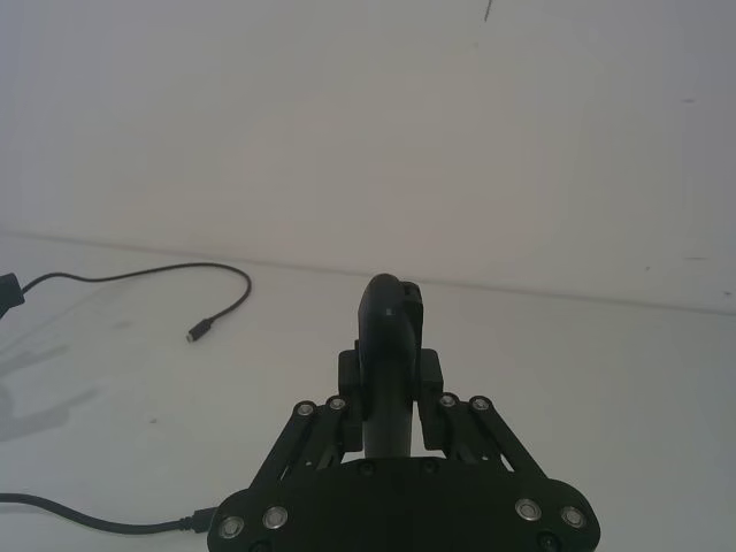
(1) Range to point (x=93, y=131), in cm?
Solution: ~66.1 centimetres.
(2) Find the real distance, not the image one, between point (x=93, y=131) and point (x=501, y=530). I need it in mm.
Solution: ~762 millimetres.
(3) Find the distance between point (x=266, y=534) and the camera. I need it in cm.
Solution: ~9.5 centimetres.
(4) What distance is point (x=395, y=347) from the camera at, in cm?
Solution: ~15.1 centimetres.
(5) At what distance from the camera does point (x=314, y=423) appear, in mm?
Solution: ~145 millimetres.
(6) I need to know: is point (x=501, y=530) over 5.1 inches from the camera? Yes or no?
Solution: No.
